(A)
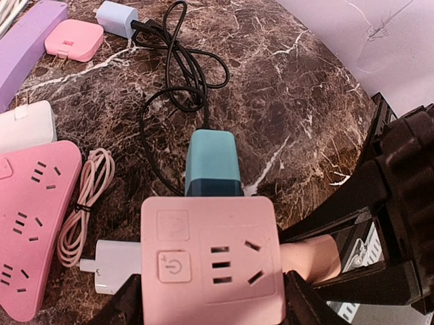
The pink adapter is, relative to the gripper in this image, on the left.
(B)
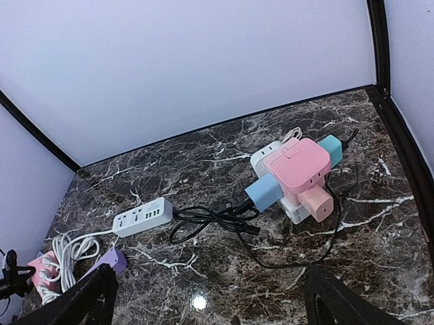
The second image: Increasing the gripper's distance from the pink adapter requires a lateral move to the left.
